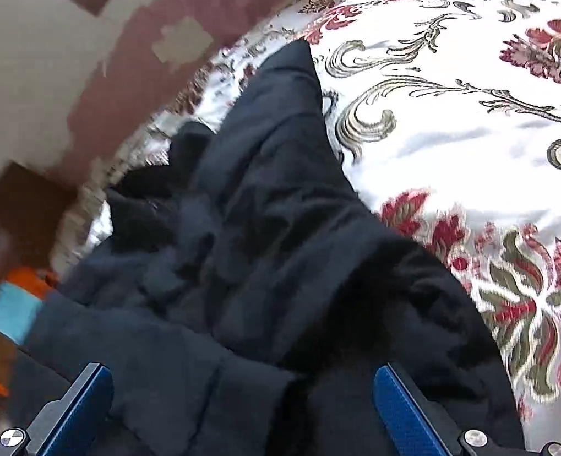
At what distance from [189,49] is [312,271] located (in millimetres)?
1155

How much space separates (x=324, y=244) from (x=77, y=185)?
169.5 cm

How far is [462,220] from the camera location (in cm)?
13.9

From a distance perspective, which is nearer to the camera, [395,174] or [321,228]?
[321,228]

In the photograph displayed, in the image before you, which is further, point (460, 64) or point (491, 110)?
point (460, 64)

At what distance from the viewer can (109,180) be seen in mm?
1053

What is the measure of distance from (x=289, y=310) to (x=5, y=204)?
158.7cm

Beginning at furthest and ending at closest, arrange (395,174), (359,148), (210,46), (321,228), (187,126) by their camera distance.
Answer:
(210,46) → (187,126) → (359,148) → (395,174) → (321,228)

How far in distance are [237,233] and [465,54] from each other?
0.211 meters

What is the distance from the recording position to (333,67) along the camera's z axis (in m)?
0.278

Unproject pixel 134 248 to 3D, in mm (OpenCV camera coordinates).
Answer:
(-187, 23, 407)

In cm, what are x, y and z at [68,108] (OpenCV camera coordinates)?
(-86.9, -54.2, 117.2)

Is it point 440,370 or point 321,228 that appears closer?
point 440,370

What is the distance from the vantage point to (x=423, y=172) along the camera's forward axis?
0.163 m

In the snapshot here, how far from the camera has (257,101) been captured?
0.758 ft

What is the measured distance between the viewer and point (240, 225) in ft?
0.594

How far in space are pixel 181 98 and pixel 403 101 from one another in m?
0.801

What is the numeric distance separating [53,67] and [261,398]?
57.52 inches

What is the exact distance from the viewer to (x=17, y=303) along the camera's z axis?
88.8 cm

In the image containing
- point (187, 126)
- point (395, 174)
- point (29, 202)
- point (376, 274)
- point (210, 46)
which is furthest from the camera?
point (29, 202)

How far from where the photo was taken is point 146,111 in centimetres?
121.6

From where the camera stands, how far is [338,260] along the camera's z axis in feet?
0.429

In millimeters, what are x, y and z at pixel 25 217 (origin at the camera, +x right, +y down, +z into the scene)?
(-1119, -88, 1193)
